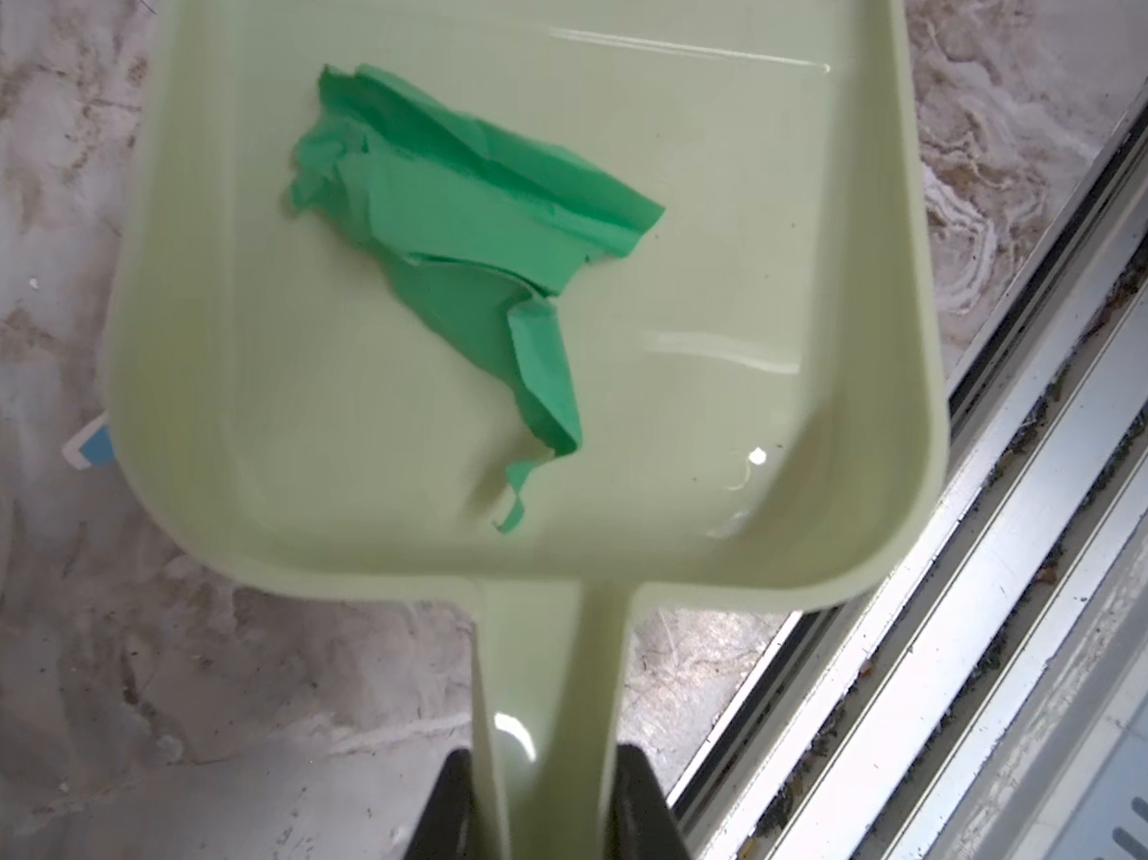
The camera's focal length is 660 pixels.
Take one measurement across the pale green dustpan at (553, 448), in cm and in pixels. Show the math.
Physical span ≈ 11.5 cm
Edge pixels: (105, 373), (932, 512)
Span in the image = √((932 - 105)² + (512 - 373)²) = 839 px
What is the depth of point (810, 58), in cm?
13.2
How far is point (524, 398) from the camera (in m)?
0.114
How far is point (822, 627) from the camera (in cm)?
22.1
